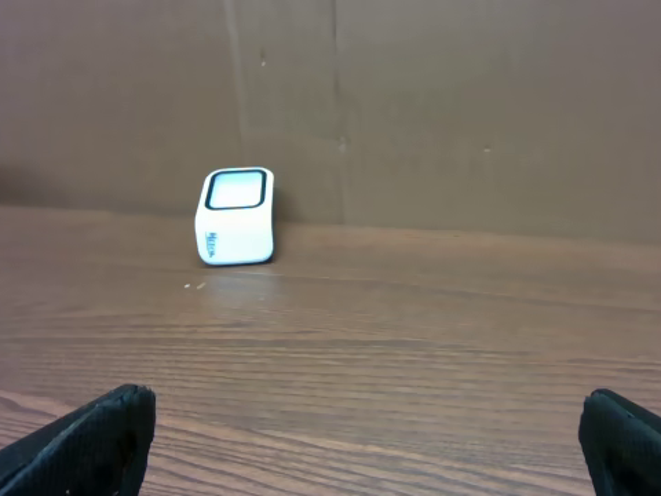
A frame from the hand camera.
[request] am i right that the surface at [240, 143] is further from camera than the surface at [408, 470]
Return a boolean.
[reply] True
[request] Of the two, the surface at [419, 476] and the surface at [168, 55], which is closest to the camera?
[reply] surface at [419, 476]
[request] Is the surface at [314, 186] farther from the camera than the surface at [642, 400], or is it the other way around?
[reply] surface at [314, 186]
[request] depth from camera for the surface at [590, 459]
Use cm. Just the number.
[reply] 8.7
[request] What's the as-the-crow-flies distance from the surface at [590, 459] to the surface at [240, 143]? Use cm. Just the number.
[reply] 62.0
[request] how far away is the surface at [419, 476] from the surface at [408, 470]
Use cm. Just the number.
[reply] 0.8
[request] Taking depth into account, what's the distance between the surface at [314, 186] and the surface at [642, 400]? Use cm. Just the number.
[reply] 46.3
